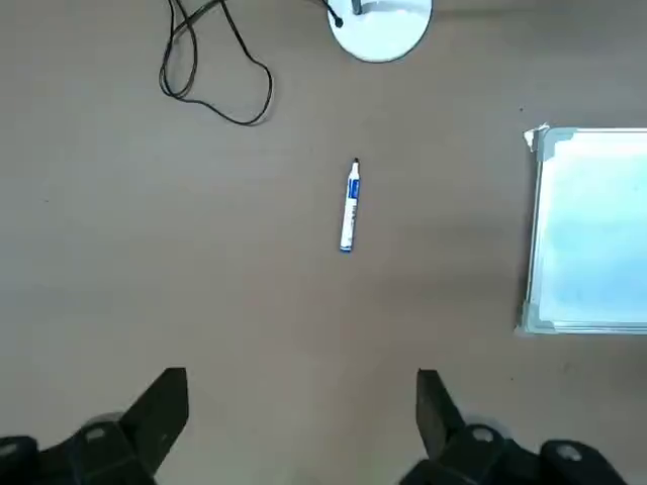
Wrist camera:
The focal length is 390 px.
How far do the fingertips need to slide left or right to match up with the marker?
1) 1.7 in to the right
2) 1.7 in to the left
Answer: 1) 1.7 in to the right
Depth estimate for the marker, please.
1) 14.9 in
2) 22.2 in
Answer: 2) 22.2 in
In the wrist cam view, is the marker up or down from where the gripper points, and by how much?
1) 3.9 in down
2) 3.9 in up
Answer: 2) 3.9 in up
